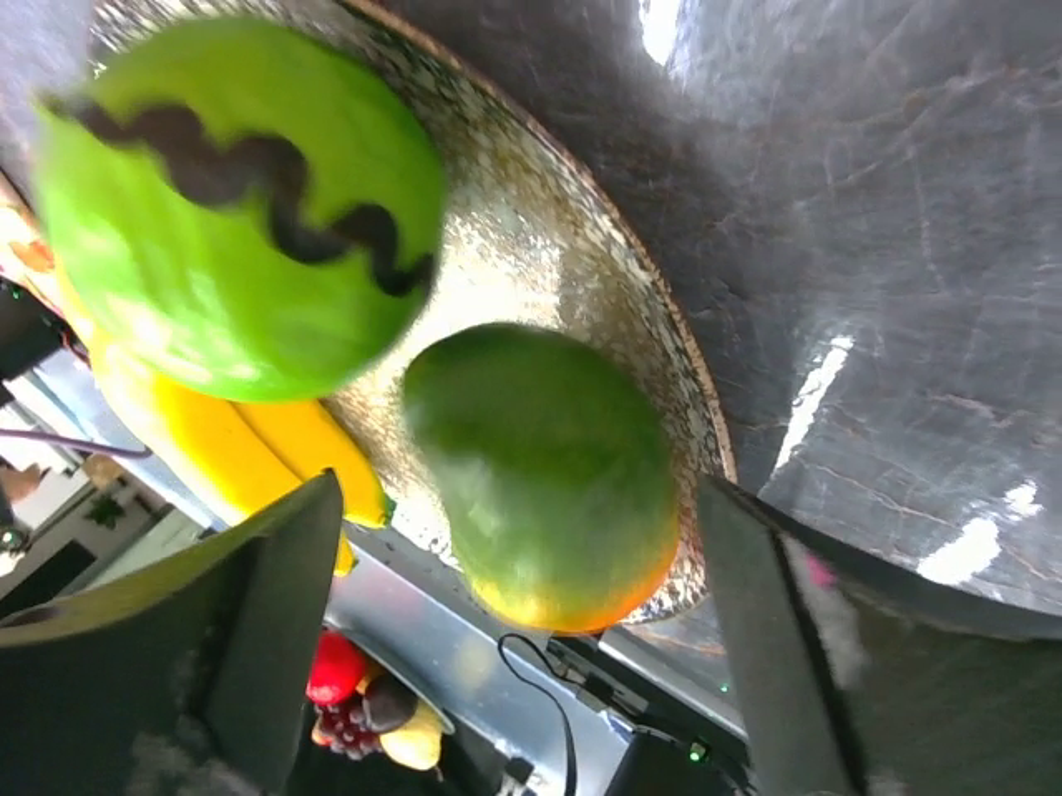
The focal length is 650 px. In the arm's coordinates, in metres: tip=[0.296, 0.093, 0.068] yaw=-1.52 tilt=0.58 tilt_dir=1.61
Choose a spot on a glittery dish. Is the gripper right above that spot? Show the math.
Glittery dish: at (540, 252)
Going straight down, the gripper lands at: (519, 490)
Gap right in the picture ≈ -0.027 m (measured in the arm's xy plane; from this camera angle, the point appears right of the landing spot)
Gap up in the picture ≈ 0.024 m
Picture right, in the arm's axes = (cos(yaw), sin(yaw)) = (cos(-1.52), sin(-1.52)) = (0.051, -0.999)
Picture up, in the arm's axes = (-sin(yaw), cos(yaw)) = (0.999, 0.051)
Move = gap right * picture right + gap up * picture up = -0.027 * (0.051, -0.999) + 0.024 * (0.999, 0.051) = (0.023, 0.028) m
New position = tip + move = (0.296, 0.093) + (0.023, 0.028) = (0.319, 0.121) m
Length of the move = sqrt(0.023^2 + 0.028^2) = 0.036 m
Lined up (within 0.02 m)? 0.036 >= 0.02, so no
